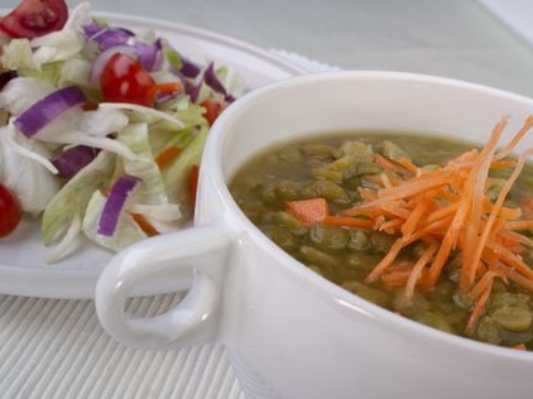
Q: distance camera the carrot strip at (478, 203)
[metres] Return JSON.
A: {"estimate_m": 0.283}
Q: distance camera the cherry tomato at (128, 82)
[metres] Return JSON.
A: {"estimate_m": 0.434}
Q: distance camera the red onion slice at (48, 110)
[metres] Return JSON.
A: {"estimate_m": 0.423}
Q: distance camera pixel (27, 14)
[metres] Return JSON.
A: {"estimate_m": 0.449}
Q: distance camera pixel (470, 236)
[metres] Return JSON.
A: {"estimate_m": 0.281}
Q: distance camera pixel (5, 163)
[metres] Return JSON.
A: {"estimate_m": 0.417}
